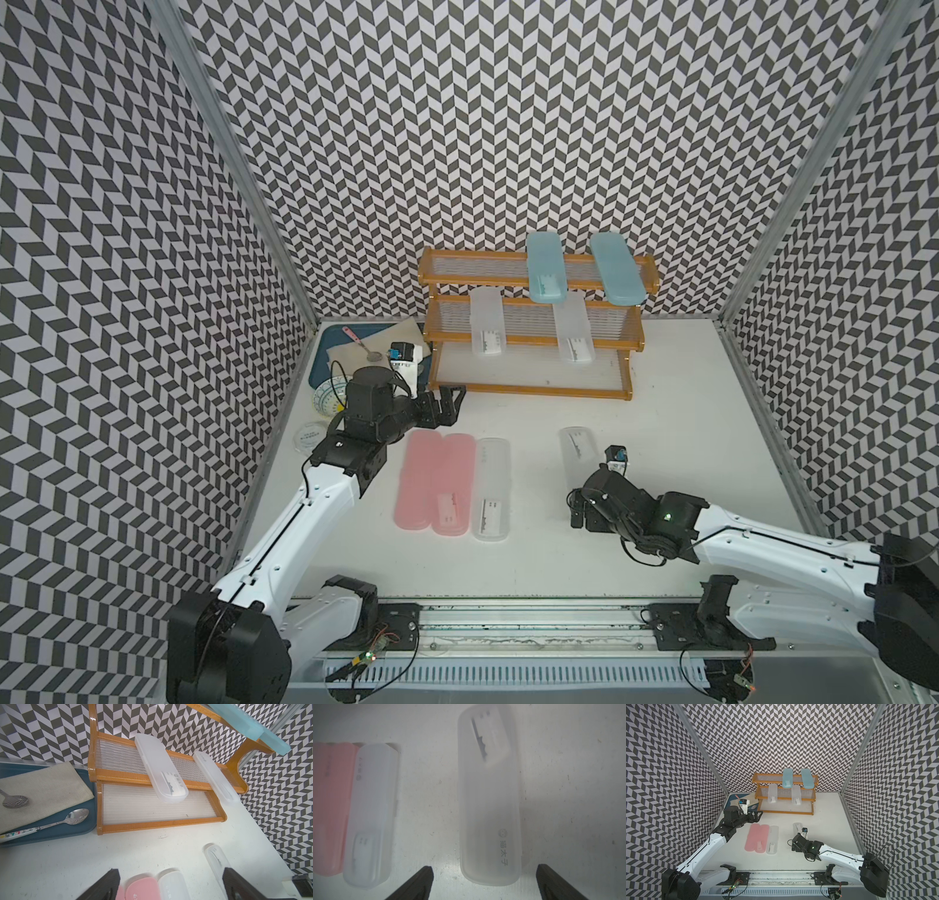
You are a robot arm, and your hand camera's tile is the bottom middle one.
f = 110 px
(1) left or right to line up w/ the lone frosted white case located at (x=489, y=805)?
A. right B. left
Solution: A
(2) Distance from the jaw tips to the lone frosted white case located at (x=489, y=805) along the approach axis?
A. 1.4 inches B. 2.8 inches
Solution: B
